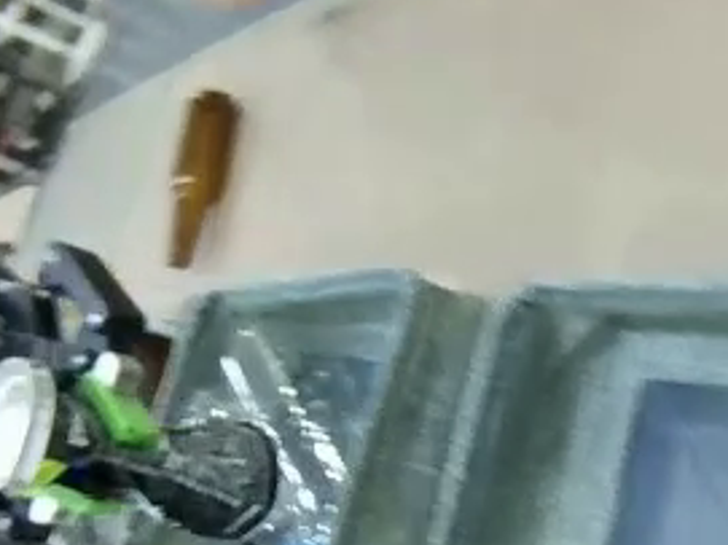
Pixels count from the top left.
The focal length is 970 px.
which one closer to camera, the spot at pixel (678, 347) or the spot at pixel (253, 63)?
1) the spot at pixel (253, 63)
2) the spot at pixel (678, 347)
2
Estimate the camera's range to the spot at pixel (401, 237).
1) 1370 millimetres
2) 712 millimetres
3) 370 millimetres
2
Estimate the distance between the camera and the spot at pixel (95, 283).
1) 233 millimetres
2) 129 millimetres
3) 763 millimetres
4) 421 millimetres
4
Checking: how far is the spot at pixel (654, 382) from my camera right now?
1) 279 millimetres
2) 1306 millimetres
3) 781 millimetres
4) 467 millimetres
4
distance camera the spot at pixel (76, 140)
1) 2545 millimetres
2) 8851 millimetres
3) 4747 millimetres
3
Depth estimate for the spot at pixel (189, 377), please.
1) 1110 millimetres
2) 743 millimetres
2
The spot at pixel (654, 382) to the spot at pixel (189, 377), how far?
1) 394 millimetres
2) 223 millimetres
1
